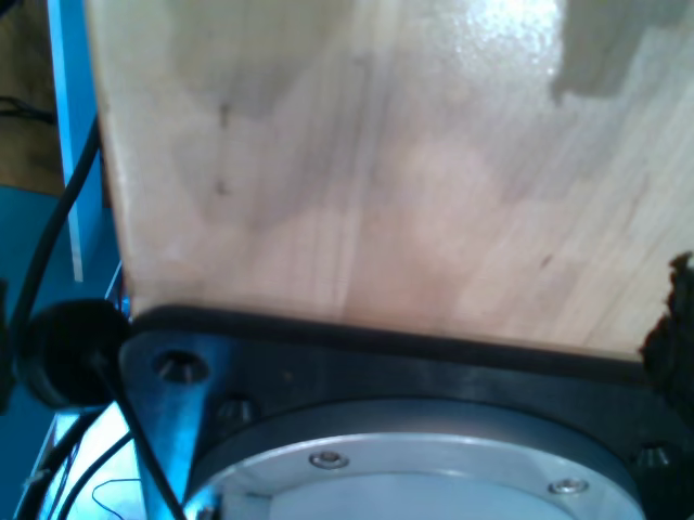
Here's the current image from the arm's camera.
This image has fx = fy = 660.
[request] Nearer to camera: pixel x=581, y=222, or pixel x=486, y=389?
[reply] pixel x=581, y=222
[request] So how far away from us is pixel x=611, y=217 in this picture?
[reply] roughly 11.3 centimetres
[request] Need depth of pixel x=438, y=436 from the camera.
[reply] roughly 13.5 centimetres
